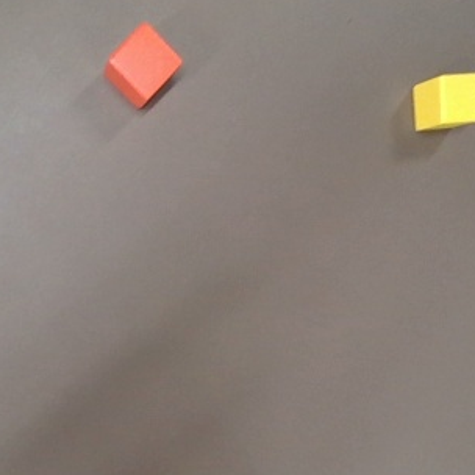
If someone said the yellow cube located at (450, 99) is to the right of the orange block located at (144, 61) in this photo, would they be wrong? no
To slide the yellow cube located at (450, 99) away from the orange block located at (144, 61), which way should I push it, right or left, from the camera's view? right
